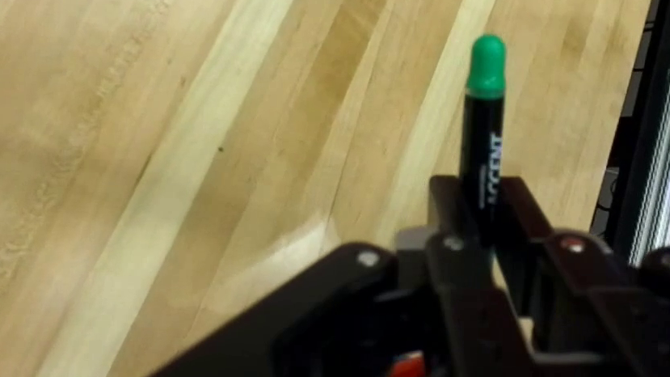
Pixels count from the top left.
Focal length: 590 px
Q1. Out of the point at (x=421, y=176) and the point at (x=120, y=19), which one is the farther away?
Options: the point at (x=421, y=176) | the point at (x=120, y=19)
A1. the point at (x=421, y=176)

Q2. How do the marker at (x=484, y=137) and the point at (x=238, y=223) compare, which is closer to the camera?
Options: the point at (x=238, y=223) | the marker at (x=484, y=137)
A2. the marker at (x=484, y=137)

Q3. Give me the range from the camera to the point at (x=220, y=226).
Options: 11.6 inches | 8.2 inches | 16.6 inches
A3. 11.6 inches

